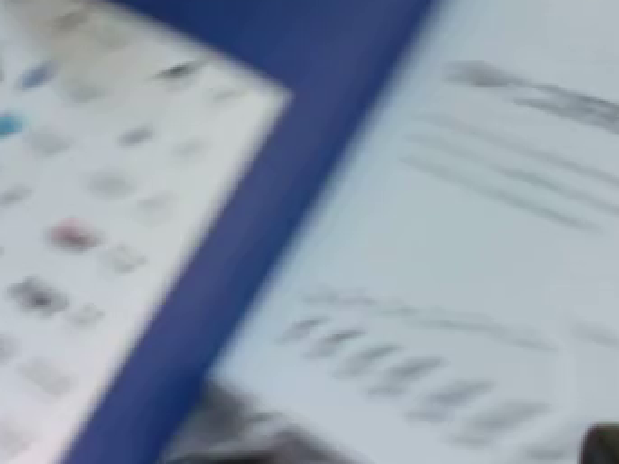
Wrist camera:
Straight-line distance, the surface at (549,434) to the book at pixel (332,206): 86 mm.
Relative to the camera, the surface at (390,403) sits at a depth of 300 mm.
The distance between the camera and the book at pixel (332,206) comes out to 319 mm.
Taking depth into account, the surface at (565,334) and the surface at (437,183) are 55 mm apart.
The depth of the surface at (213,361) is 313 mm.
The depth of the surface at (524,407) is 297 mm.
